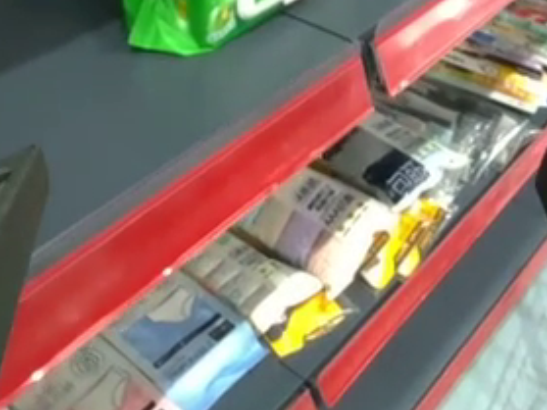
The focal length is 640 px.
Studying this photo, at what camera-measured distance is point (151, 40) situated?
0.40m

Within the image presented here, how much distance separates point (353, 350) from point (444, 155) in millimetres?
277

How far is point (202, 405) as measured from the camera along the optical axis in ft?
2.20

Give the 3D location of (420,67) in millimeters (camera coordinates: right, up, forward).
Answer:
(105, 98, 463)

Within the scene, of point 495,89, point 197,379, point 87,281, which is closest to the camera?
point 87,281

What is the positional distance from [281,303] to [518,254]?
0.78 metres

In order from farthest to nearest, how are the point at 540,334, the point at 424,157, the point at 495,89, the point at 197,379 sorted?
the point at 540,334 → the point at 495,89 → the point at 424,157 → the point at 197,379

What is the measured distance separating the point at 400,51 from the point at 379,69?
1.09 inches

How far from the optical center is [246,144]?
35.5 cm

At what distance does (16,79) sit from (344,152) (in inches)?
20.50

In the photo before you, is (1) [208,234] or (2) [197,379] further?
(2) [197,379]

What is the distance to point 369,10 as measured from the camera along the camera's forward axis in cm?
45.0

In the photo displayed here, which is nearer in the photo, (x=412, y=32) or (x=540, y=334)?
(x=412, y=32)

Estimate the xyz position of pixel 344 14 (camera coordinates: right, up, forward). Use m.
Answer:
(0.048, 0.131, 0.444)

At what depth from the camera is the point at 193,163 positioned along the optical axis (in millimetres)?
333

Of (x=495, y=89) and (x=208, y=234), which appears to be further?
(x=495, y=89)

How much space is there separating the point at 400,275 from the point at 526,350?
2.173 ft

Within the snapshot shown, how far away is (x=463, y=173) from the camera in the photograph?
2.812 feet

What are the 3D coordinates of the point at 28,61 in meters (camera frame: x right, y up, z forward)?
(-0.156, 0.090, 0.400)

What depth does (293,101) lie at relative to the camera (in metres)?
0.38

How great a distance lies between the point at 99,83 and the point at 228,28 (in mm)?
88

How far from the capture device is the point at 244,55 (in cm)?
40.1

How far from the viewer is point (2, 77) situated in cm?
38.9
